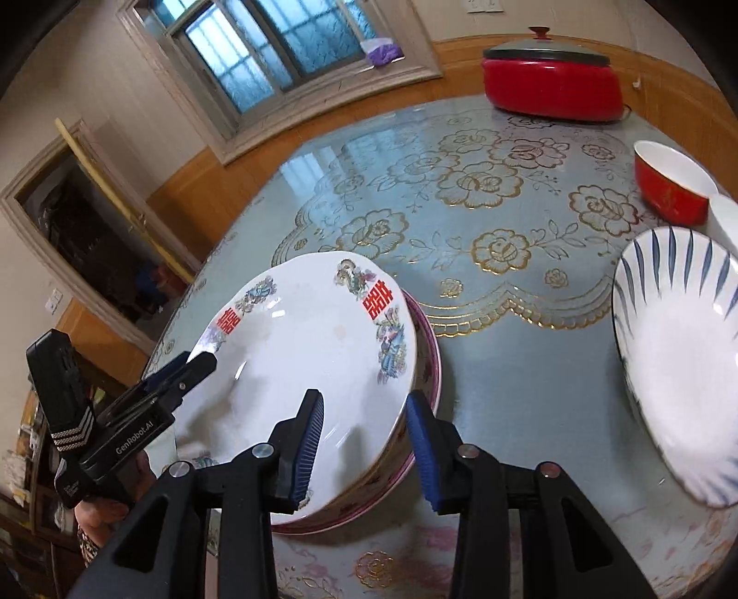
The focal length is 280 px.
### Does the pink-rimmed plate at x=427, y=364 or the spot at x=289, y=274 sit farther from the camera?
spot at x=289, y=274

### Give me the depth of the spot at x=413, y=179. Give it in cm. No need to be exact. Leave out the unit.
34

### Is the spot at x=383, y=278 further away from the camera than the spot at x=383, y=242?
No.

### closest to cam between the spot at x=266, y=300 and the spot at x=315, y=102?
spot at x=266, y=300

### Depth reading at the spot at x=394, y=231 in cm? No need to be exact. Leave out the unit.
28

